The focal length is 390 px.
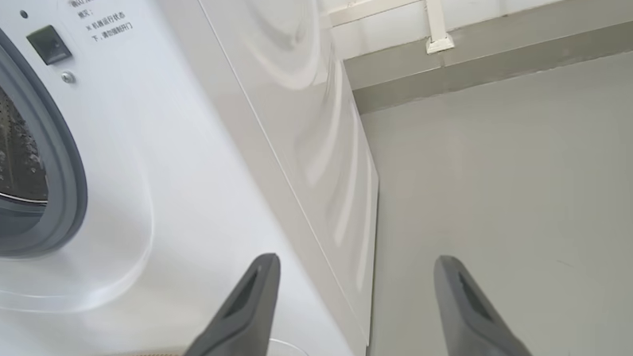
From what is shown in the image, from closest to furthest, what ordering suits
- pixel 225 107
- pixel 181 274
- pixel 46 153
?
1. pixel 225 107
2. pixel 46 153
3. pixel 181 274

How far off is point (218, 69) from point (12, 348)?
0.538 metres

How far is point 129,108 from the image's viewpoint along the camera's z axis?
0.899 ft

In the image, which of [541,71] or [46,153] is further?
[541,71]

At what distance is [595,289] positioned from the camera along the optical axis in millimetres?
454

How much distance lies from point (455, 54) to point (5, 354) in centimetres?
104.5

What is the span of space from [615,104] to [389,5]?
21.73 inches

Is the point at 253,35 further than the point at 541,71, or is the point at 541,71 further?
the point at 541,71

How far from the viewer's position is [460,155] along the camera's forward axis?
0.765 m

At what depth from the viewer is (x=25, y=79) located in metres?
0.292

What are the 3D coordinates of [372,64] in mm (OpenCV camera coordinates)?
(152, -306, 1077)

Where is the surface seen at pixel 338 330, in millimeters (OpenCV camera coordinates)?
(23, 163, 408)

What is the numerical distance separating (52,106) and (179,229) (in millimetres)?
131

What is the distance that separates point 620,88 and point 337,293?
2.421 feet

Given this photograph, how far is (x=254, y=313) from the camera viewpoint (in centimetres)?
8.1

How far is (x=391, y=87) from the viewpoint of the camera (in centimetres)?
97.4

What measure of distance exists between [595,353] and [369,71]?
2.704ft

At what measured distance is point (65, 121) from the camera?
12.31 inches

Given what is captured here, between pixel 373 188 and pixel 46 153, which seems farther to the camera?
pixel 373 188

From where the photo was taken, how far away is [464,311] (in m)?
0.081

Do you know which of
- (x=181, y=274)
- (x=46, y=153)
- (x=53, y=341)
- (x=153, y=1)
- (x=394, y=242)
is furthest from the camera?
(x=394, y=242)

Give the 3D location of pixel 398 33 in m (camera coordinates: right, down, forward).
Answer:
(0.221, -0.387, 1.066)

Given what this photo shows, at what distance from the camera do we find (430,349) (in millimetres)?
474
